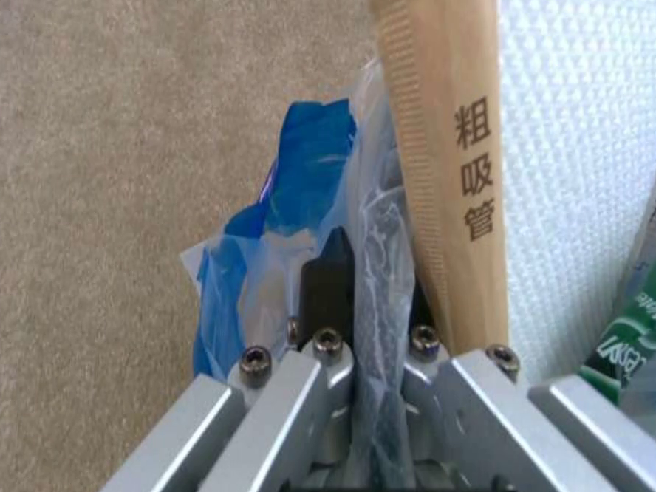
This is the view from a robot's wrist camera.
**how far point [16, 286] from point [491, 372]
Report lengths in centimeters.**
41.4cm

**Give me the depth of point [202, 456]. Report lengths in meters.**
0.072m

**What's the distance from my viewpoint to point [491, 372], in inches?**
3.2in

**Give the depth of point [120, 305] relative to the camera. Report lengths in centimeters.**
34.7cm

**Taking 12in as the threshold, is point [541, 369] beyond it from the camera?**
No

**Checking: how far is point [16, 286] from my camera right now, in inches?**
12.9in

